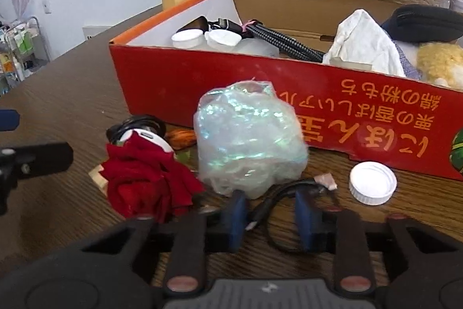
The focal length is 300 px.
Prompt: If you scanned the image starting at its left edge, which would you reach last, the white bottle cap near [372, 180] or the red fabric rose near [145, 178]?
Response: The white bottle cap.

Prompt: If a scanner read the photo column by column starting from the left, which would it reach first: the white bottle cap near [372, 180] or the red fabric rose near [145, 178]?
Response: The red fabric rose.

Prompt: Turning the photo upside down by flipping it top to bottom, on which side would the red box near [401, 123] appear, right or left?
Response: Right.

